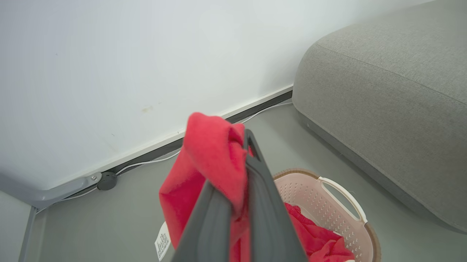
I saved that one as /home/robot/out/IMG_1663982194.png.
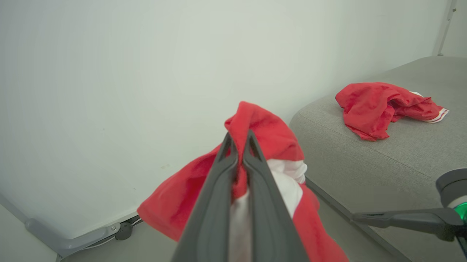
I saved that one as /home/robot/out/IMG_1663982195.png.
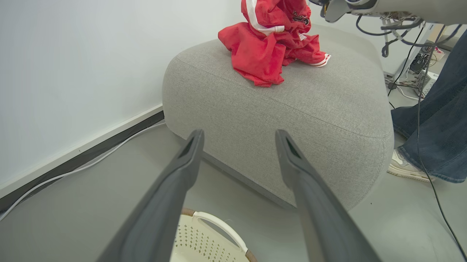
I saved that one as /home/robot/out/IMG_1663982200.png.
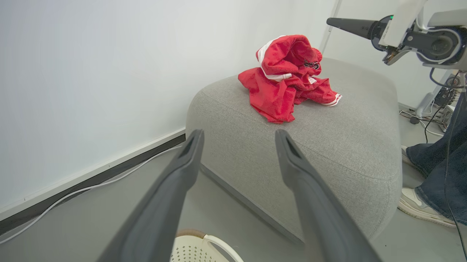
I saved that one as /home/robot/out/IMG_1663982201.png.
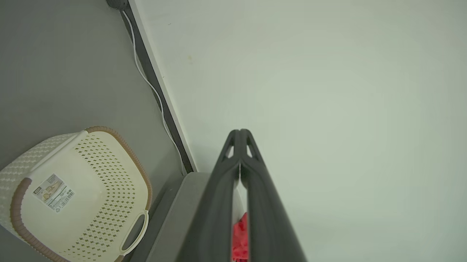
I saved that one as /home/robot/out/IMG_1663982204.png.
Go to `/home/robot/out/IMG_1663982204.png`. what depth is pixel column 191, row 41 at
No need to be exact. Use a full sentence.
In camera coordinates, pixel column 191, row 41 has a depth of 55 centimetres.
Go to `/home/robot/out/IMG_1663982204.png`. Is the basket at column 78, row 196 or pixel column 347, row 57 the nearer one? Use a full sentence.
Out of the basket at column 78, row 196 and pixel column 347, row 57, closest to the camera is the basket at column 78, row 196.
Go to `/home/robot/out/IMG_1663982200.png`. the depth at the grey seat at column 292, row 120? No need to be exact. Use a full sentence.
The z-distance from the camera to the grey seat at column 292, row 120 is 31 centimetres.
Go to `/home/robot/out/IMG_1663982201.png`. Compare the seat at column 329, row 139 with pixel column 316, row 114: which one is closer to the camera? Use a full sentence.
In the comparison between the seat at column 329, row 139 and pixel column 316, row 114, the closer to the camera is the seat at column 329, row 139.
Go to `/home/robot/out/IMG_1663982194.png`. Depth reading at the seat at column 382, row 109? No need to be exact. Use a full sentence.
The scene depth at the seat at column 382, row 109 is 34 centimetres.
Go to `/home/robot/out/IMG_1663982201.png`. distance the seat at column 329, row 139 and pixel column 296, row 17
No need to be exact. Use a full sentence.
From the seat at column 329, row 139 to pixel column 296, row 17 it is 95 centimetres.
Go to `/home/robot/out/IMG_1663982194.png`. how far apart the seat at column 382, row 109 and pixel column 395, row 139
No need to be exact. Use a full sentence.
The real-world distance between the seat at column 382, row 109 and pixel column 395, row 139 is approximately 6 centimetres.
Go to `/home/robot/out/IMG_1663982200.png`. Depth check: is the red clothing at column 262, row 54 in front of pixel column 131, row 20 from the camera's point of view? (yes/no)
yes
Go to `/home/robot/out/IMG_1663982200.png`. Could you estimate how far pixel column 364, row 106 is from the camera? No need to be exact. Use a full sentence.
Seen from the camera, pixel column 364, row 106 lies at a depth of 31 centimetres.
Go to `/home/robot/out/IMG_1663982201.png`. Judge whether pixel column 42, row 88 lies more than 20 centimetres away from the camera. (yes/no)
yes
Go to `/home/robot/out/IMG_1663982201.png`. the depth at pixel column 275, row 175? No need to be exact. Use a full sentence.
The scene depth at pixel column 275, row 175 is 37 centimetres.
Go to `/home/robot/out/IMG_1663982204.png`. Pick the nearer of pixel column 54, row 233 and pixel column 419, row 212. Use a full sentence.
Measured from the camera, the closer of pixel column 54, row 233 and pixel column 419, row 212 is pixel column 54, row 233.
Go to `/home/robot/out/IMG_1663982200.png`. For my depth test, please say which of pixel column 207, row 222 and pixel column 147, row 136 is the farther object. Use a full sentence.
Comparing pixel column 147, row 136 and pixel column 207, row 222, the more distant object is pixel column 147, row 136.
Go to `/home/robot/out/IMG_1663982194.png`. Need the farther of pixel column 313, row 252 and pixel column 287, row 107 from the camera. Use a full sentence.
When pixel column 313, row 252 and pixel column 287, row 107 are compared by camera distance, the farther is pixel column 287, row 107.
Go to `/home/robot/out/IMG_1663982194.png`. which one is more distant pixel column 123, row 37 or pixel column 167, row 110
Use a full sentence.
Between pixel column 123, row 37 and pixel column 167, row 110, the one lying at greater depth is pixel column 167, row 110.
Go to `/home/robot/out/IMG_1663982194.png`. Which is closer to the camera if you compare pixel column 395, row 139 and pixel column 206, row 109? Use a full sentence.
In the comparison between pixel column 395, row 139 and pixel column 206, row 109, the closer to the camera is pixel column 395, row 139.
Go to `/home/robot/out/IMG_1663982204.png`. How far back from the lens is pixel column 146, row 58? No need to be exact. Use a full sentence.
From the lens, pixel column 146, row 58 is about 60 centimetres away.
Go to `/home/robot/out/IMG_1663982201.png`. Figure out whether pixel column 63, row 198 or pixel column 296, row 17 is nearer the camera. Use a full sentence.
Of pixel column 296, row 17 and pixel column 63, row 198, the camera is closer to pixel column 63, row 198.
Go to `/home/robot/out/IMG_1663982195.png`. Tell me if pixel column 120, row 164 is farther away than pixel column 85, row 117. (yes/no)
yes
